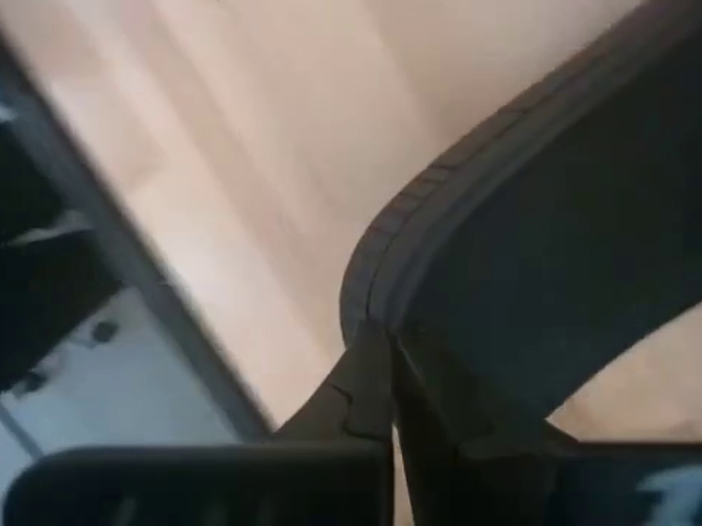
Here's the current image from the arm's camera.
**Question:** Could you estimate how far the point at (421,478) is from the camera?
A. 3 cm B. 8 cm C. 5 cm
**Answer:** B

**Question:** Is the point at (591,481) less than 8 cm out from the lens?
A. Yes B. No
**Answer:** A

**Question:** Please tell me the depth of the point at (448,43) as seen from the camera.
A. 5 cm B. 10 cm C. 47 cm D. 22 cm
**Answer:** D

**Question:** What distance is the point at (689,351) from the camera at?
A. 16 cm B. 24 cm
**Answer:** B

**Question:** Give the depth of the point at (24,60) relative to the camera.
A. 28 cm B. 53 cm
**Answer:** A

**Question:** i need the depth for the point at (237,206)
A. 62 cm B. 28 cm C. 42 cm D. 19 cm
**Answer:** B

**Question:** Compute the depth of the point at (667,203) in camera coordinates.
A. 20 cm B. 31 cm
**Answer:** A

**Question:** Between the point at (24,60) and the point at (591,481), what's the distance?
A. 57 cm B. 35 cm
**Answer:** B

